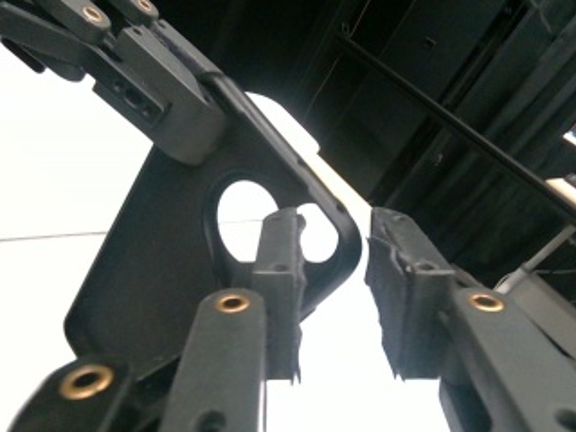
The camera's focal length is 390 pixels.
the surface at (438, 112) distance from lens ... 113.4 cm
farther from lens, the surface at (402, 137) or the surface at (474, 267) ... the surface at (474, 267)
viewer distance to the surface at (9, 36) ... 9.4 cm
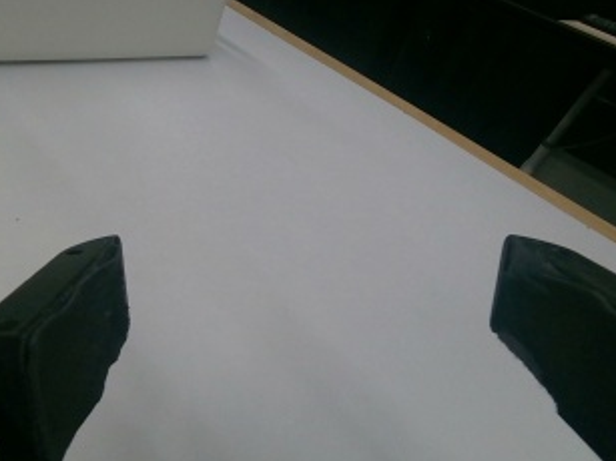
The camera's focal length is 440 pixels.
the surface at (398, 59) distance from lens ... 151.3 cm
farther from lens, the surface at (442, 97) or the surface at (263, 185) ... the surface at (442, 97)
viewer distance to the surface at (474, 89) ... 192.9 cm
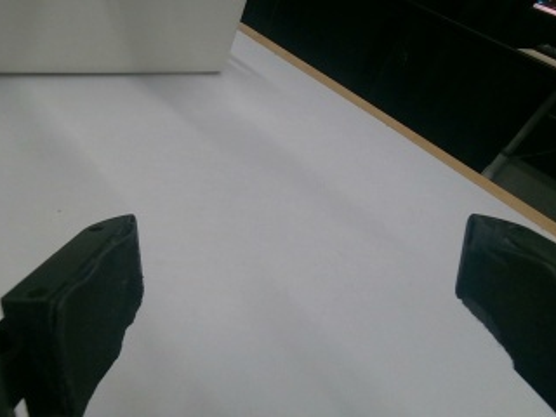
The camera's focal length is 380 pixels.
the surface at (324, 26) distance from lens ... 149.3 cm
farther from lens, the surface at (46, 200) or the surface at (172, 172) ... the surface at (172, 172)
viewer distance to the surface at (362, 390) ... 18.3 cm
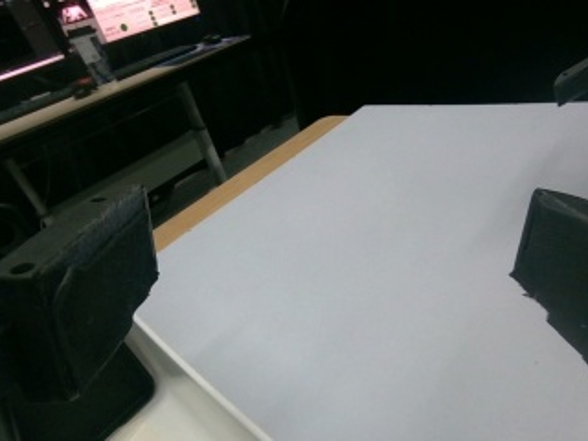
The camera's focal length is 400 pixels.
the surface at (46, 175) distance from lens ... 171.1 cm
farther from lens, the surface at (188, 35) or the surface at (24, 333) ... the surface at (188, 35)
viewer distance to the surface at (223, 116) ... 248.4 cm
